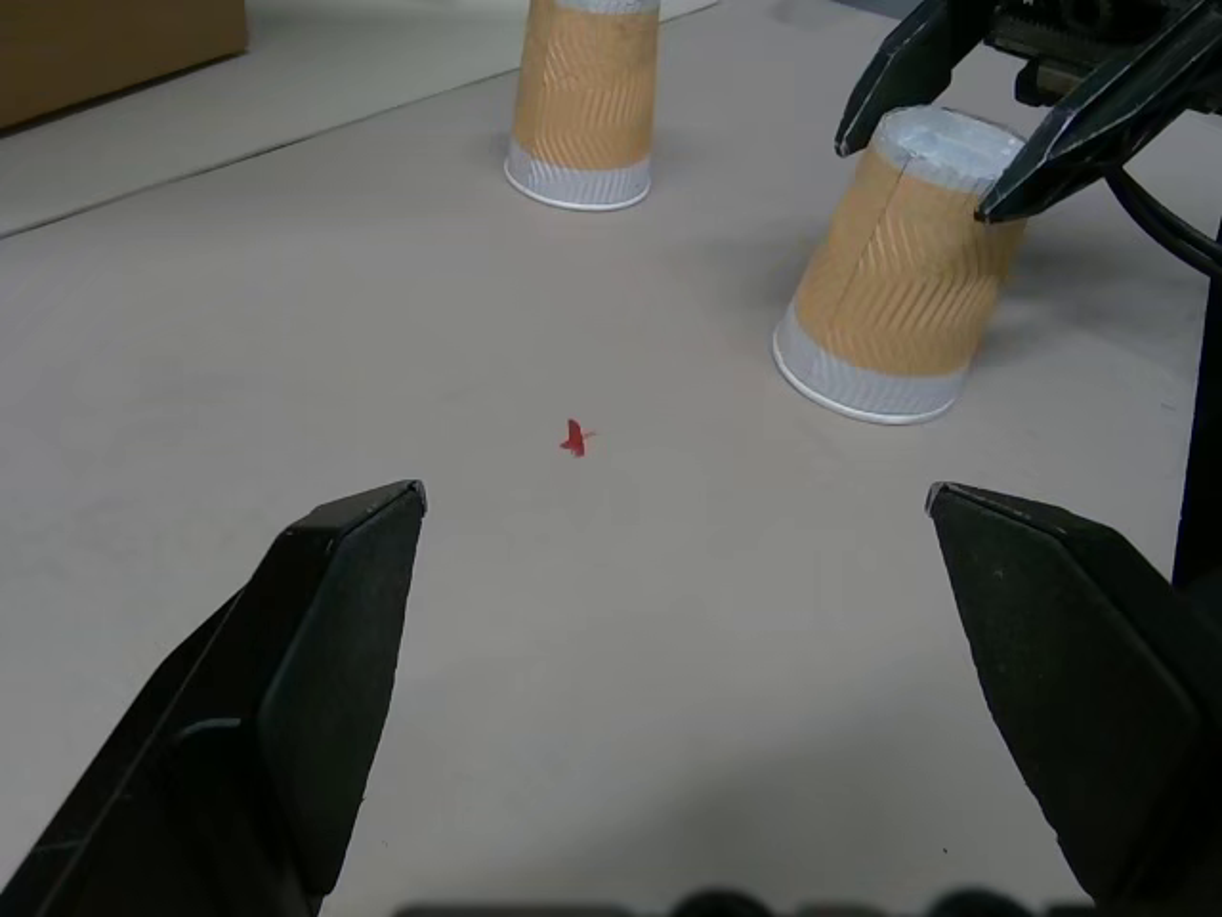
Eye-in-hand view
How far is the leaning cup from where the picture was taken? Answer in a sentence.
The leaning cup appears at a camera distance of 9 inches.

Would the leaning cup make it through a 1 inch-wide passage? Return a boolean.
False

